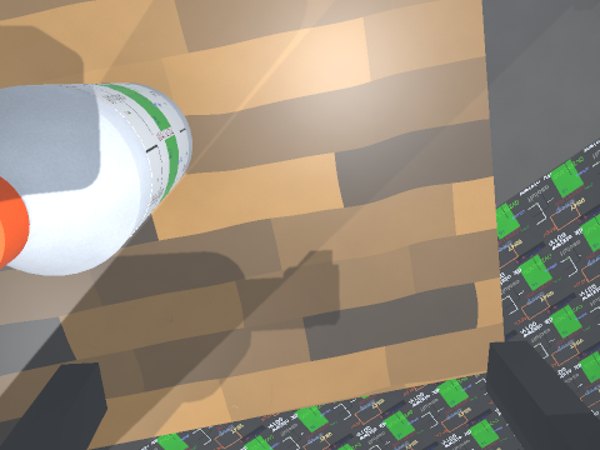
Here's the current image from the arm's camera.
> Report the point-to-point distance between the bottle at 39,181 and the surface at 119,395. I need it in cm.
24.8 cm
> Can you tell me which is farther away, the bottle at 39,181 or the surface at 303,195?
The surface at 303,195
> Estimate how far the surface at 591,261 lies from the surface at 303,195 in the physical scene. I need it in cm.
110.4 cm
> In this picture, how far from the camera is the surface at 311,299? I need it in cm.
32.6 cm
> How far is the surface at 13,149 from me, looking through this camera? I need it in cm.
13.8 cm
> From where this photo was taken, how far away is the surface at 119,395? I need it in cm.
33.9 cm
